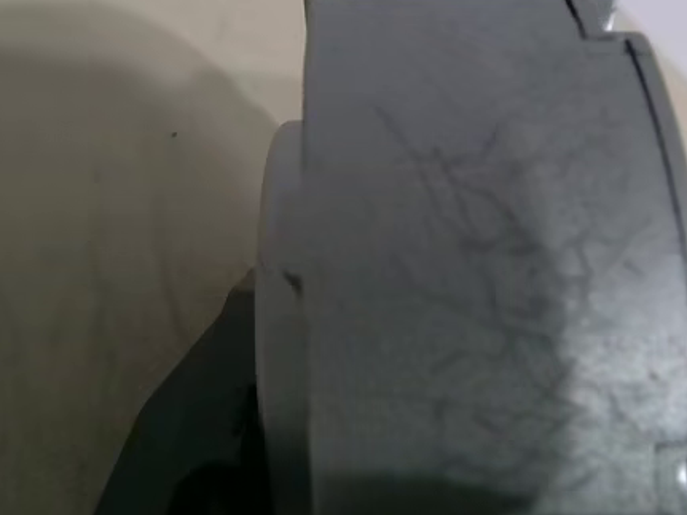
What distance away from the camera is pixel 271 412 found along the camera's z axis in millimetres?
65

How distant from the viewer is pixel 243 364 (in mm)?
71

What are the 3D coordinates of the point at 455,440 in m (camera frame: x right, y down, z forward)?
(0.010, 0.016, 0.055)

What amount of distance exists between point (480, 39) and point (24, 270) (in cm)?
7.7

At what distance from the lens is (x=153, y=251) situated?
114 millimetres

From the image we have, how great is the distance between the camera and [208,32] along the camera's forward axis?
0.15 m

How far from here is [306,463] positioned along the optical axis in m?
0.06

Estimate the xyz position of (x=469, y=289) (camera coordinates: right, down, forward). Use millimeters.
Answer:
(11, 3, 55)

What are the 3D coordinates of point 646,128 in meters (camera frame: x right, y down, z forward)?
(0.029, -0.012, 0.057)

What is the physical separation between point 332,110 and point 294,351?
24mm

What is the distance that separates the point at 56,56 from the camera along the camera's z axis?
0.408 feet

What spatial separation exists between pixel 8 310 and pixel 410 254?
6.8 cm

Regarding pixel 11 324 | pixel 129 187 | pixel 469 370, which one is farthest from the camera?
pixel 129 187

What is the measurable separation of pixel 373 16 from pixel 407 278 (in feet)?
0.09

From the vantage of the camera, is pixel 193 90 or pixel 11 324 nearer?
pixel 11 324

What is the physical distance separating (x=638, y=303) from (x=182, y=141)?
4.03 inches

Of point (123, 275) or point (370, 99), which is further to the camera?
point (123, 275)

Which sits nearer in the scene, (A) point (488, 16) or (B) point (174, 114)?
(A) point (488, 16)

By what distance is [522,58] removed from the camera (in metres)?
0.06

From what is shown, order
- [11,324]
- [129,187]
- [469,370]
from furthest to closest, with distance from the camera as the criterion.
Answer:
[129,187] → [11,324] → [469,370]

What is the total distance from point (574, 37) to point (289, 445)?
5.0 centimetres

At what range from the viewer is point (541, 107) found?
0.06m

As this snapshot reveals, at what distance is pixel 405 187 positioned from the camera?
0.06 metres
